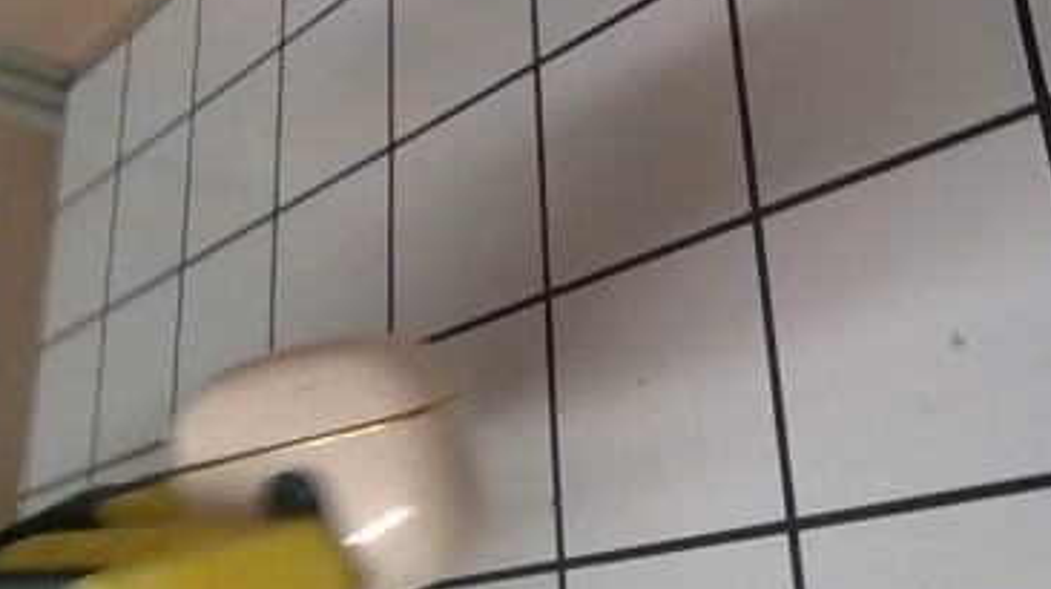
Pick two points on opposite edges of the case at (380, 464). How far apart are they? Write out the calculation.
Actual span: about 5.0 cm
Endpoints: (216, 379), (475, 514)
Span in the image = sqrt((475 - 216)^2 + (514 - 379)^2) = 292 px
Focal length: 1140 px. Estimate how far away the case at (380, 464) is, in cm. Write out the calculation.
Distance = focal length * actual span / span in the image = 1140 * 5.0 / 292 = 19.5 cm
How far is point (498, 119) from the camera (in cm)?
47.7
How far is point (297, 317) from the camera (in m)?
0.553
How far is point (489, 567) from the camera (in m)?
0.424
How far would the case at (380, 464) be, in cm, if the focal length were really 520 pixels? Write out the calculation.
Distance = focal length * actual span / span in the image = 520 * 5.0 / 292 = 8.9 cm
